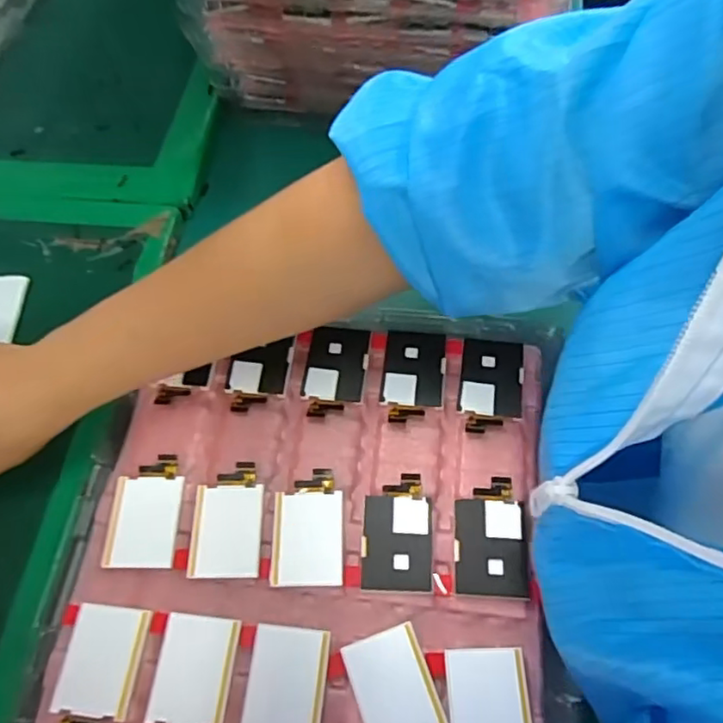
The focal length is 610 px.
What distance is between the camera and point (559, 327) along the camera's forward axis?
1.194 ft

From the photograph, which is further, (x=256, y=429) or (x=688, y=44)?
(x=256, y=429)

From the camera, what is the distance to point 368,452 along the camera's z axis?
333 millimetres

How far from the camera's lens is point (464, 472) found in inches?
12.76

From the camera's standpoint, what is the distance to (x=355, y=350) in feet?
1.16

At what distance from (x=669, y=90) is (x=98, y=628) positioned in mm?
327

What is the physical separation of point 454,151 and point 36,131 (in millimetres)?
378

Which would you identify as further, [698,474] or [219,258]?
[219,258]

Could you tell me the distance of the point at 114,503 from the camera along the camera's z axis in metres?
0.32

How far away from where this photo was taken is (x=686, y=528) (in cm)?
23.1

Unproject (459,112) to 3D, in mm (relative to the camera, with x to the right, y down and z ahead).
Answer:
(39, -101, 248)

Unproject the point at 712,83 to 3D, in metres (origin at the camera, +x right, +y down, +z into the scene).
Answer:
(0.114, -0.091, 0.200)

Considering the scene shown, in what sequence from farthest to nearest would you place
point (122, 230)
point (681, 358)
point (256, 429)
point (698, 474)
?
point (122, 230)
point (256, 429)
point (698, 474)
point (681, 358)

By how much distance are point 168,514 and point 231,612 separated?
61mm

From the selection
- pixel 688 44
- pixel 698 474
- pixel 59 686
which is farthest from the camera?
pixel 59 686

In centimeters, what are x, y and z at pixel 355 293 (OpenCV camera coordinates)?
(-0.3, -3.5, 32.2)

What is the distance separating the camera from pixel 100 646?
0.29 m

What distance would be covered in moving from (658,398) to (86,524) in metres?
0.28

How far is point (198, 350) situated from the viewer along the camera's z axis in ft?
1.04

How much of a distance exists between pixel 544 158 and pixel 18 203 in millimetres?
377

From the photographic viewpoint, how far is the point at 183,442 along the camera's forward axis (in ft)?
1.11

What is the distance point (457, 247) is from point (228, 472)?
0.557 ft

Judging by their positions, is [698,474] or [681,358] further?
[698,474]
